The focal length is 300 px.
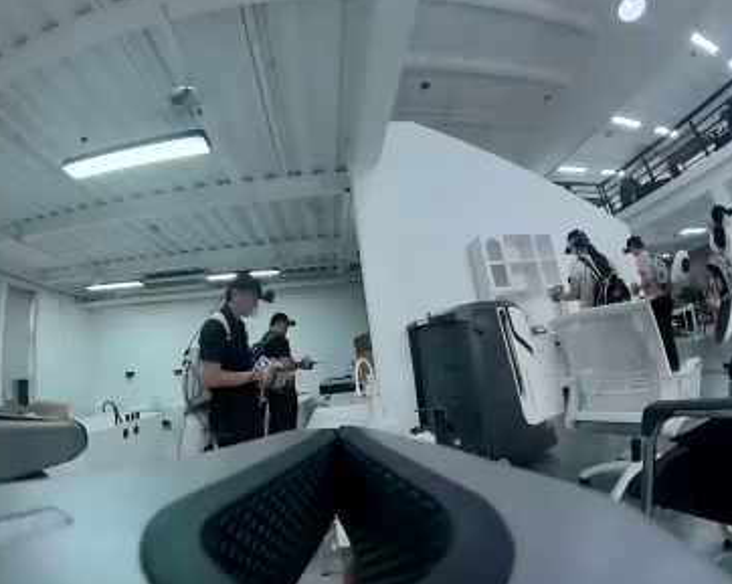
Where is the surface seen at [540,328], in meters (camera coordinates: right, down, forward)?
(1.798, 0.381, 2.943)

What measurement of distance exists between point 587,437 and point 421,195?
2688 mm

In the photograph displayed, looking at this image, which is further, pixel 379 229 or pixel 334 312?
pixel 334 312

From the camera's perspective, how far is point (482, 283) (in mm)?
3076

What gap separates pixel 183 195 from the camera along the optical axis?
2727 mm

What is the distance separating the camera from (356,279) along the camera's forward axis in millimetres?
5270

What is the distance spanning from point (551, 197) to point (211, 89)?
391.0 cm

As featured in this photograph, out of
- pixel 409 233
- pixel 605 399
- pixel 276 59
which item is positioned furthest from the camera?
pixel 409 233

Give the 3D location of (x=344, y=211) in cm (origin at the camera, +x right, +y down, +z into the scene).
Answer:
(-24.2, -95.0, 348.5)

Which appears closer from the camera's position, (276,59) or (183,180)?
(276,59)

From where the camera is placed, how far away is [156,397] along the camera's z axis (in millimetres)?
4528

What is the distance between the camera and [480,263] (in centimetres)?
309.3

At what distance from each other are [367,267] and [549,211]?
8.861ft

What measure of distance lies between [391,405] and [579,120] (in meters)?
7.275

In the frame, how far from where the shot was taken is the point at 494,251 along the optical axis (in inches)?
121.71

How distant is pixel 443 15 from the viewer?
374.2 centimetres

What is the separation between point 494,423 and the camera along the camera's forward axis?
5.272ft

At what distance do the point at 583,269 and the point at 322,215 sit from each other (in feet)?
9.559

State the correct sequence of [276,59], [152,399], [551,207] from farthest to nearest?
[152,399]
[551,207]
[276,59]

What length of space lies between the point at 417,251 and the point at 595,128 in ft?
18.950

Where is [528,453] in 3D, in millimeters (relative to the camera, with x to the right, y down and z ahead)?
(980, 964, 1621)

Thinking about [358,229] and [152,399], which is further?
[152,399]

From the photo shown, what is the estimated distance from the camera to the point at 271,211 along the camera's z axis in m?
3.487
